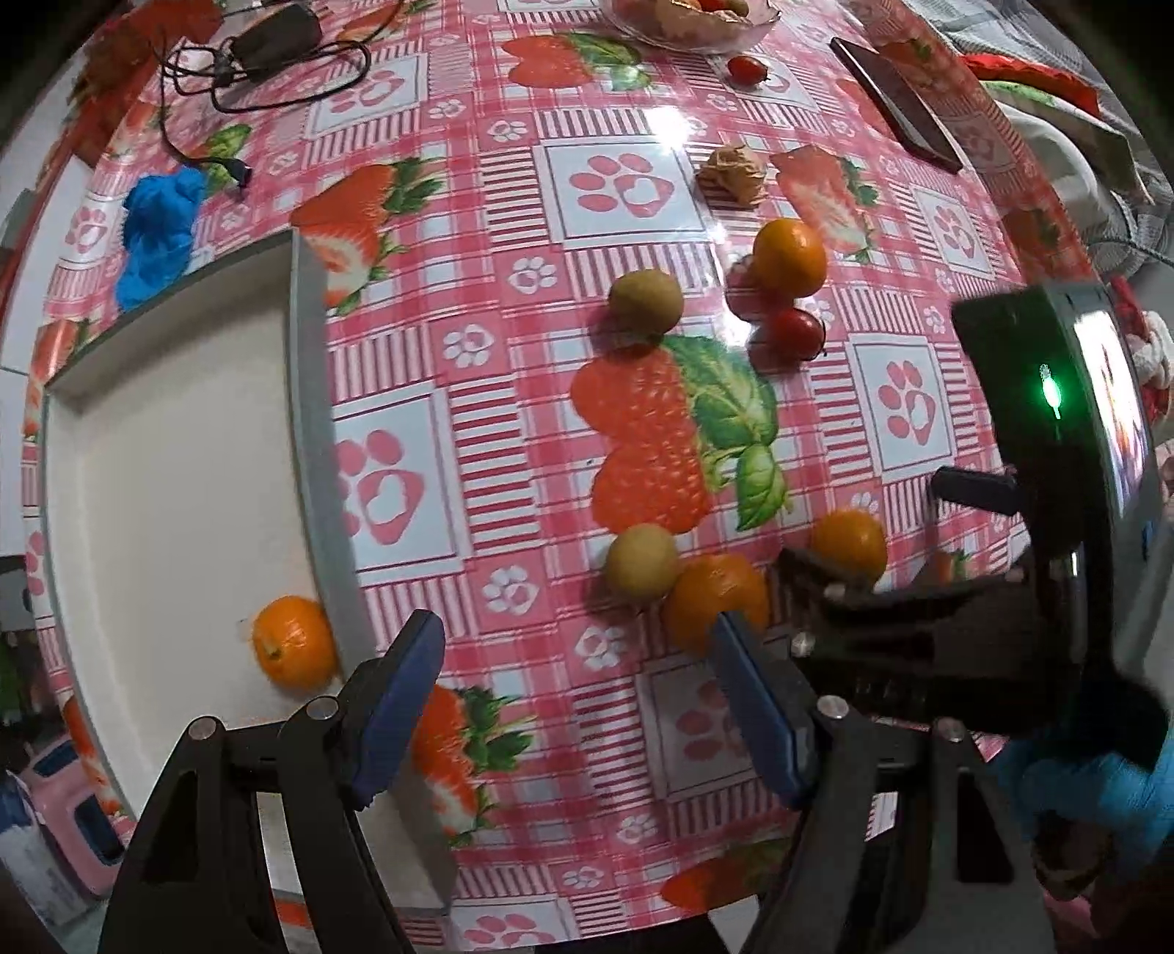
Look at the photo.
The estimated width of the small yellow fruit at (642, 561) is 27mm.
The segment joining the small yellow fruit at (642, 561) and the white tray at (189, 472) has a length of 221mm.
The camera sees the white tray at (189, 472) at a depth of 165mm.
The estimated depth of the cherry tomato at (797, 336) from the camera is 173mm.
